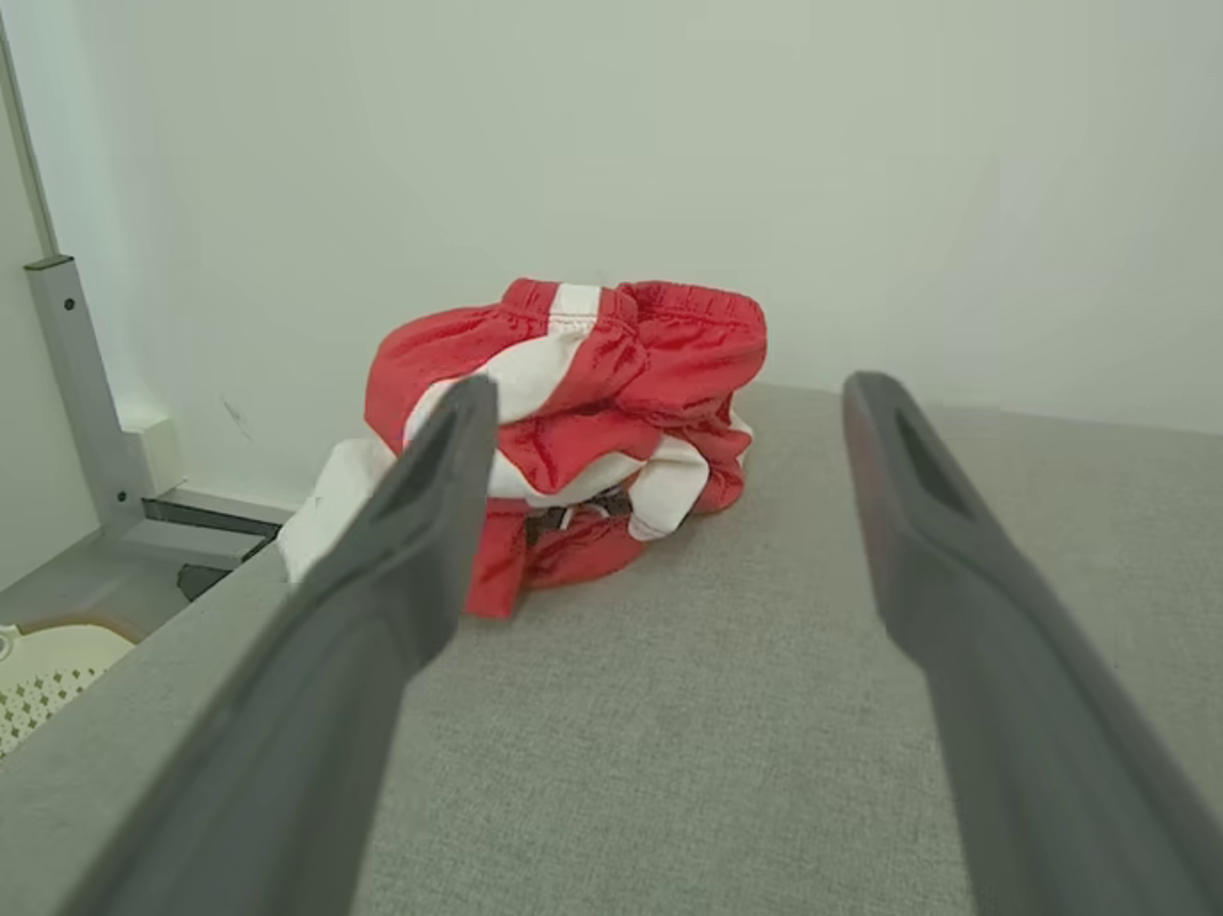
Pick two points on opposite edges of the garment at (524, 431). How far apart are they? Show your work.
Physical size ≈ 14.0 cm
Edges: (496, 615), (547, 284)
Size in pixels = √((547 - 496)² + (615 - 284)²) = 335 px
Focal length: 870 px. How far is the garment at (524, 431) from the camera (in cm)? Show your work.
Distance = focal length × physical size / size in pixels = 870 × 14.0 / 335 = 36.4 cm
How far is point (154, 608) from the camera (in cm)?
101.3
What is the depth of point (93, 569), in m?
1.00
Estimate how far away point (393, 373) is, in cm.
35.0
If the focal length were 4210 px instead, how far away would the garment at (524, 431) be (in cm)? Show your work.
Distance = focal length × physical size / size in pixels = 4210 × 14.0 / 335 = 175.9 cm
